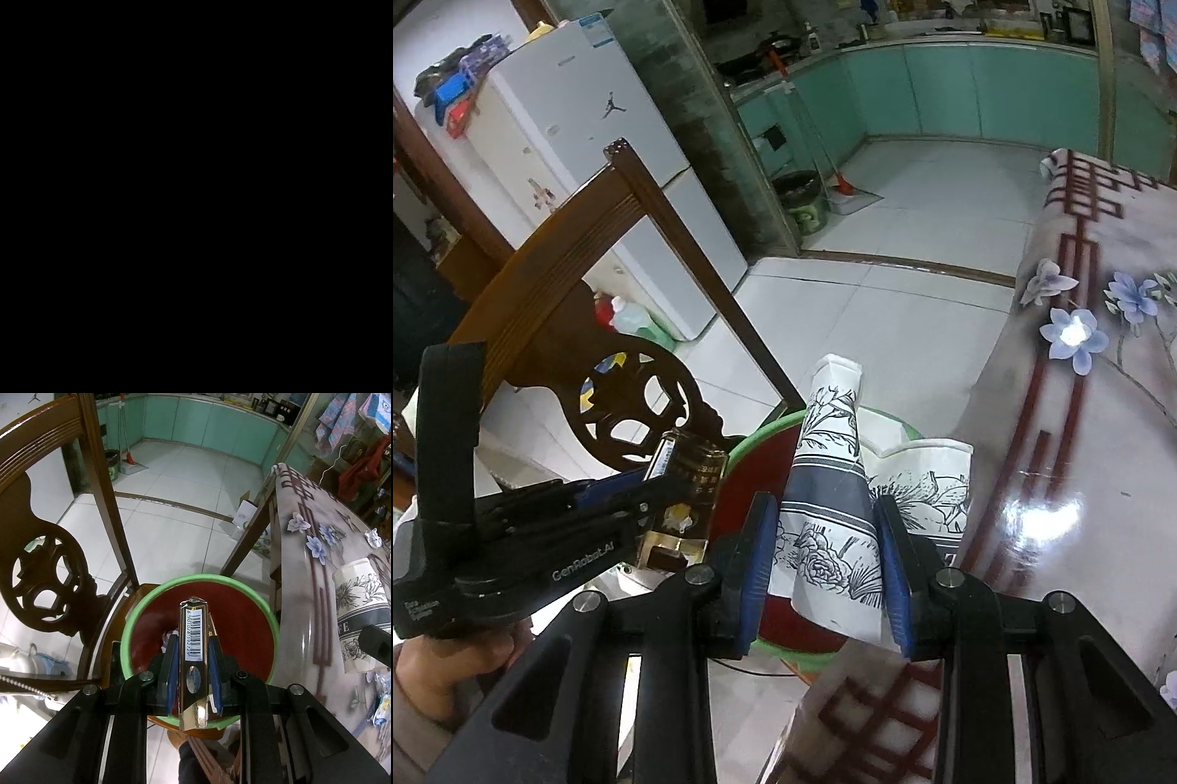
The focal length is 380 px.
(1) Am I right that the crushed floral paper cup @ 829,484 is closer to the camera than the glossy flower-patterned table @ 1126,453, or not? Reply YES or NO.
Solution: YES
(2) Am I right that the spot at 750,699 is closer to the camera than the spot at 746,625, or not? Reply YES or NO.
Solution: NO
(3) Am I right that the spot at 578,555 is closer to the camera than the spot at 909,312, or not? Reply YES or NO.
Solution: YES
